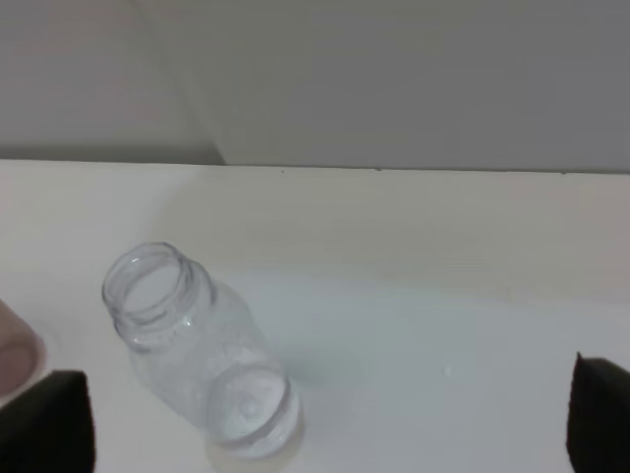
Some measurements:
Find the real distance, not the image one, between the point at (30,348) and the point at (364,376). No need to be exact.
About 9in apart.
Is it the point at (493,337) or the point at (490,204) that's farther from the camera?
The point at (490,204) is farther.
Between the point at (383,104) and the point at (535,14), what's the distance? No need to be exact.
Best guess: 5in.
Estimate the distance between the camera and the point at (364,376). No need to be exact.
The point at (364,376) sits about 15in away.
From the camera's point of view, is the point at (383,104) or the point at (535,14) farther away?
That would be the point at (383,104).
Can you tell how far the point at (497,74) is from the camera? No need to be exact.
Roughly 16in from the viewpoint.
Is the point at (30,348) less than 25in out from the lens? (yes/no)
yes
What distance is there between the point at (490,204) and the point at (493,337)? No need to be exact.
~4in
